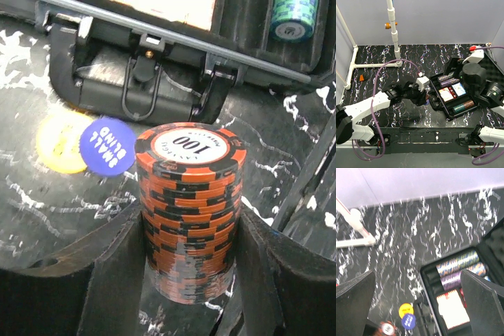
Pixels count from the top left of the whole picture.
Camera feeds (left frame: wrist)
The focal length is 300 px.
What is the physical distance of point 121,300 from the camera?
93 millimetres

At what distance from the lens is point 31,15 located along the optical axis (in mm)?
228

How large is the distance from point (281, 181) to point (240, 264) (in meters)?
0.20

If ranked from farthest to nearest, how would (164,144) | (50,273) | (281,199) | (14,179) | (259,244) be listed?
(281,199)
(14,179)
(164,144)
(259,244)
(50,273)

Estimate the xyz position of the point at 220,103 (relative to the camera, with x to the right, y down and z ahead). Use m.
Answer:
(0.044, -0.054, 0.251)

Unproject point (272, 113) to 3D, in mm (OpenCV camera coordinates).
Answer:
(105, -54, 293)

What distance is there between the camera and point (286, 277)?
61 millimetres

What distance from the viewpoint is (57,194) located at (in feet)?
0.83

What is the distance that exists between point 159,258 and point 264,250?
0.05m

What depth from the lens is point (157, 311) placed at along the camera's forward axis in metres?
0.27

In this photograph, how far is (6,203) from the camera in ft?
0.81

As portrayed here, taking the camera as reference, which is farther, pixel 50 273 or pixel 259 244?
pixel 259 244

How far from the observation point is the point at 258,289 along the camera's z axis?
0.09 m

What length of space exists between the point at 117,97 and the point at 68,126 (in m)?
0.05

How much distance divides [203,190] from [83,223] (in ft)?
0.61

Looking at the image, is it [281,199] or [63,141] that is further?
[281,199]

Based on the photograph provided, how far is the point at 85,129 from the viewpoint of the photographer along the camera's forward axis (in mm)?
253
